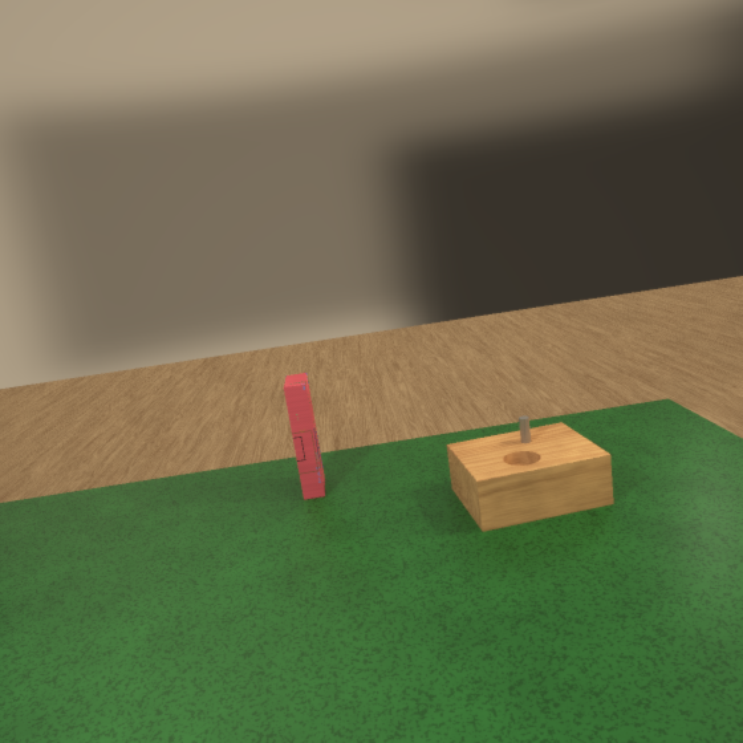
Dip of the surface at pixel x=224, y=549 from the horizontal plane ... 0 deg
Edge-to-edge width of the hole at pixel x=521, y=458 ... 32 mm
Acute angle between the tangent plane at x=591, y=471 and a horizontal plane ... 90 deg
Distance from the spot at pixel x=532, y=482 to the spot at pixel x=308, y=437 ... 222 mm
